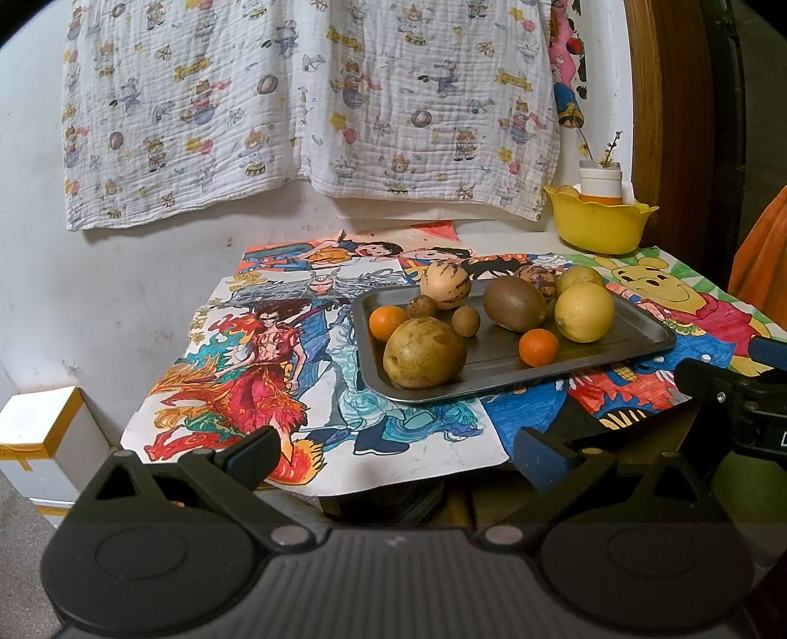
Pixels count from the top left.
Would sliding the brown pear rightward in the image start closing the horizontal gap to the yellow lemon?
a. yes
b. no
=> a
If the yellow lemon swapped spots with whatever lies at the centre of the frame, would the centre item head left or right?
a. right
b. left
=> a
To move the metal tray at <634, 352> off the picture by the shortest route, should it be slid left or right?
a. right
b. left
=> a
